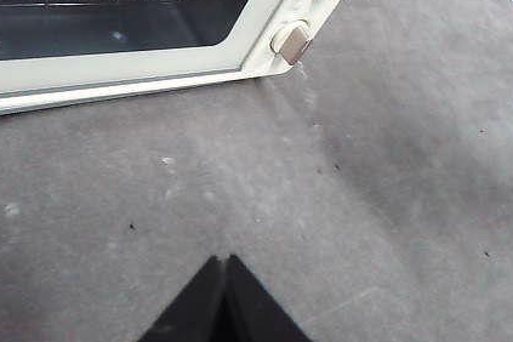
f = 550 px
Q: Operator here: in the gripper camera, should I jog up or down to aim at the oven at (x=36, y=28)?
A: up
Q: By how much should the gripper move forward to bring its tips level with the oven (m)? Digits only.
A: 0.242
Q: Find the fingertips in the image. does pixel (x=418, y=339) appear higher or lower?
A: lower
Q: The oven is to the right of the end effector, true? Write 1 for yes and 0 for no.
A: 0
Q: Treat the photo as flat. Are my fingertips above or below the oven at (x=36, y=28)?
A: below
